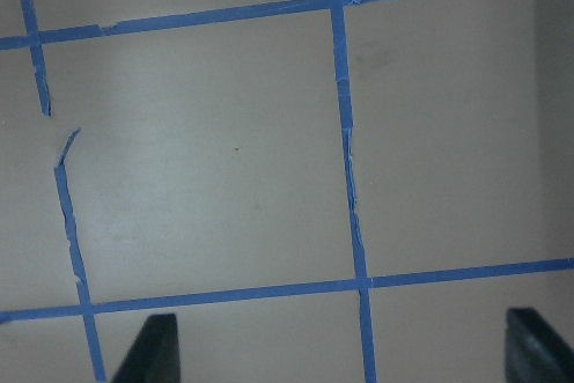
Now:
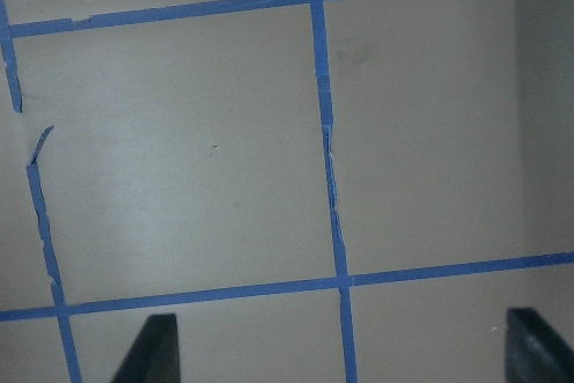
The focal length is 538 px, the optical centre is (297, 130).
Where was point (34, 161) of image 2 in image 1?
[61, 163]
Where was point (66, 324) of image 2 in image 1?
[91, 323]
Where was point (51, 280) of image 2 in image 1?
[77, 280]
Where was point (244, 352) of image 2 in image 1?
[265, 352]
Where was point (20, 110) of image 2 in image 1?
[48, 114]
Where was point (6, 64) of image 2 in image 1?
[35, 69]
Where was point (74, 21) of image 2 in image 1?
[101, 27]
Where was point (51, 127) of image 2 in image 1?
[78, 131]
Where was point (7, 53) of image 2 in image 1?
[37, 59]
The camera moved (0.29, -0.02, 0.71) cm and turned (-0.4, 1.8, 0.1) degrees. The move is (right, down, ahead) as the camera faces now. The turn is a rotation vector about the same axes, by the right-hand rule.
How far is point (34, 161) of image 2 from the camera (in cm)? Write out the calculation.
In image 1: (61, 163)
Lens distortion: small
With the camera's turn undone = (61, 163) rotated by (0.4, -1.8, -0.1) degrees = (41, 160)
Parallax in x = 41 - 34 = 7 px, too small to triangulate
Depth ~ 43.8 cm
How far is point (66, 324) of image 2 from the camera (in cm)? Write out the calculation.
In image 1: (91, 323)
Lens distortion: small
With the camera's turn undone = (91, 323) rotated by (0.4, -1.8, -0.1) degrees = (72, 322)
Parallax in x = 72 - 66 = 6 px, too small to triangulate
Depth ~ 46.9 cm
